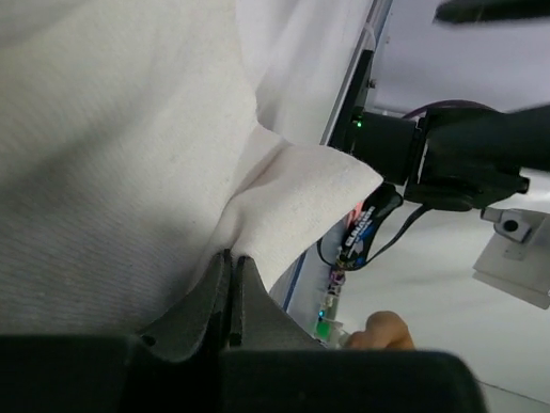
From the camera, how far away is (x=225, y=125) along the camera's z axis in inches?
5.44

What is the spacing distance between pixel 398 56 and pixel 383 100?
95 mm

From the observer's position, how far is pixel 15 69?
0.061 metres

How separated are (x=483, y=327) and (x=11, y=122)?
1.835 m

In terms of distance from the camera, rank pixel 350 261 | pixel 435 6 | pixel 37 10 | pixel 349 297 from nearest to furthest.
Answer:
pixel 37 10 → pixel 435 6 → pixel 350 261 → pixel 349 297

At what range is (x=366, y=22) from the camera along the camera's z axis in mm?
421

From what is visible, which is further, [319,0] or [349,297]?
[349,297]

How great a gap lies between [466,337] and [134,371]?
6.365ft

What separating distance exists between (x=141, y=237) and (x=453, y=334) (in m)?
1.881

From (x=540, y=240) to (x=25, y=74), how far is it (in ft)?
2.566

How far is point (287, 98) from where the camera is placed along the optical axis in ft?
0.711

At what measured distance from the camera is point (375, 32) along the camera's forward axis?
0.483 m

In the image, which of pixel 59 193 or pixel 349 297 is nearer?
pixel 59 193

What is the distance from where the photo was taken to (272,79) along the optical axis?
186 mm

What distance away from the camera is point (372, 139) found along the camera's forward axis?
391mm

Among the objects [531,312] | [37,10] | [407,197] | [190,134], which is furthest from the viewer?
[531,312]

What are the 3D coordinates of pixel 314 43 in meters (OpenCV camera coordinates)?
(0.022, -0.093, 0.241)

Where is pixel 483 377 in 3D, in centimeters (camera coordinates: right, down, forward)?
(98.4, 81.0, 200.0)

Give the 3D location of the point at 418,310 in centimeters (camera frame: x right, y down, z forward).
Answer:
(55.9, 40.6, 165.4)

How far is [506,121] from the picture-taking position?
0.565ft

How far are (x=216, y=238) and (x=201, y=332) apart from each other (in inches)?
2.80

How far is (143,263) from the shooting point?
4.29 inches

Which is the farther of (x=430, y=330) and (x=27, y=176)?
(x=430, y=330)
